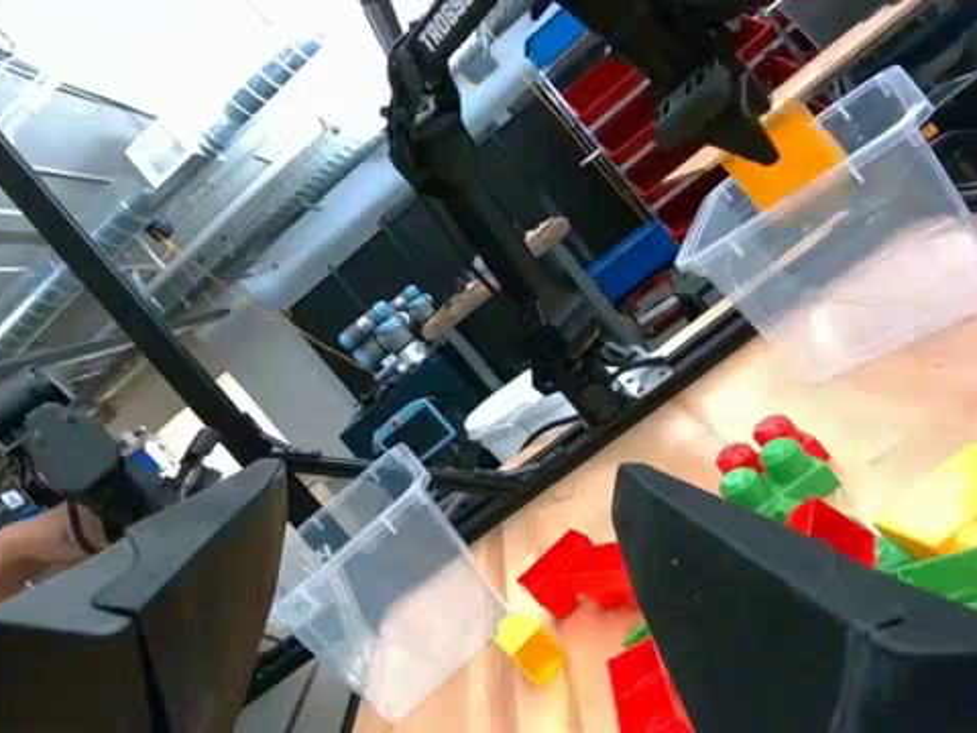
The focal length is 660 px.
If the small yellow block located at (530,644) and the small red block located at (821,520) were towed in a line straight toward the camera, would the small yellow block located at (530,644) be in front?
no
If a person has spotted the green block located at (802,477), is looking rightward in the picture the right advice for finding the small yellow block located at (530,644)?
no
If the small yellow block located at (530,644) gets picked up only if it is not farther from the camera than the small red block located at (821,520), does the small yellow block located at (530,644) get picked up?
no
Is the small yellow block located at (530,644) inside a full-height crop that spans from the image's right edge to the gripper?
yes
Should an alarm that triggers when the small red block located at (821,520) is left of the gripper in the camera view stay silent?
yes
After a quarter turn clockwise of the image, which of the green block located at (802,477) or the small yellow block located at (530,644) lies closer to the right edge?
the green block
